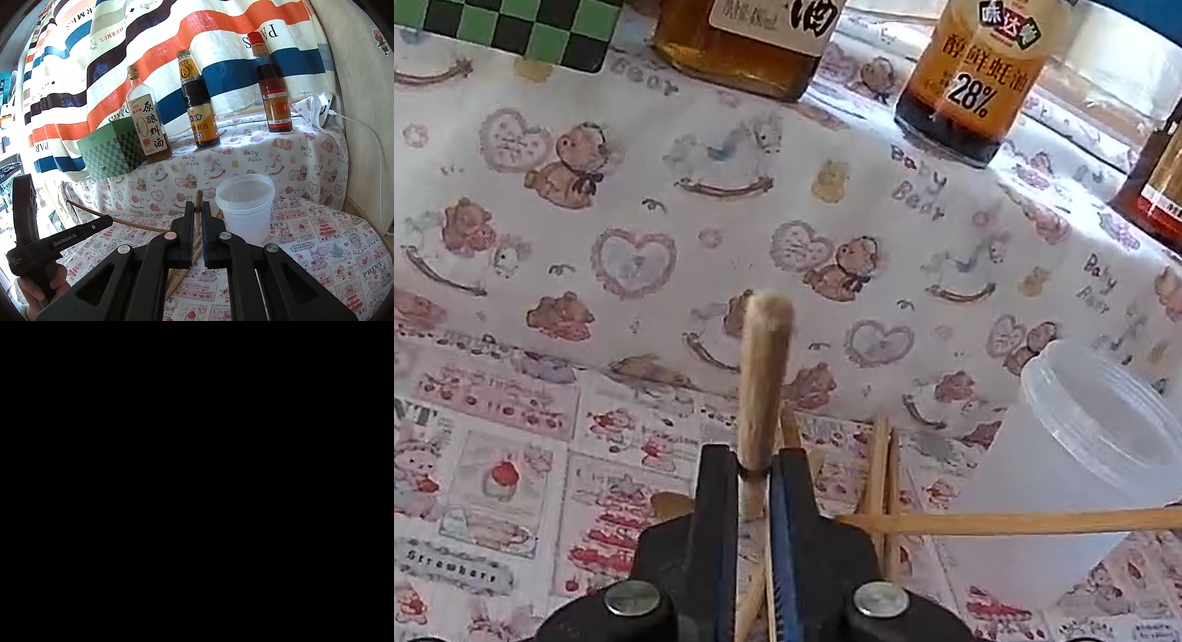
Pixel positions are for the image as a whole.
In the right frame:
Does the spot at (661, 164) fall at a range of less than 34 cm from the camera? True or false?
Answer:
true
